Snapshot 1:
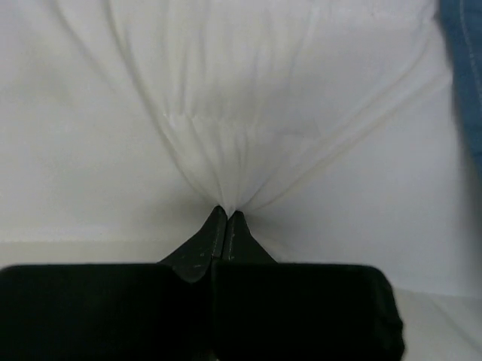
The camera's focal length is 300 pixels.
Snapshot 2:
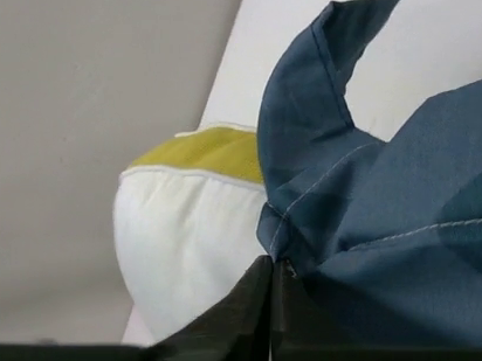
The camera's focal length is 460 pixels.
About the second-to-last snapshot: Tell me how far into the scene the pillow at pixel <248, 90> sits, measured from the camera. I'd say 17.0cm.
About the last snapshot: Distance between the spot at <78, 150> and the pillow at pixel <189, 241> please Somewhere around 49.2cm.
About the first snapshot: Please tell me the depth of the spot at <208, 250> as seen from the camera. 9.1cm, roughly.
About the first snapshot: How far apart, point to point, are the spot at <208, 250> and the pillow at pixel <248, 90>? Just about 10.9cm.
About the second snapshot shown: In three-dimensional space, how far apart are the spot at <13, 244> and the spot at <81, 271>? ~10.4cm
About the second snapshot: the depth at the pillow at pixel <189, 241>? Depth: 18.2cm.
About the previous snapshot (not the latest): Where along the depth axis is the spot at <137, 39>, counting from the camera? 17.2cm, roughly.
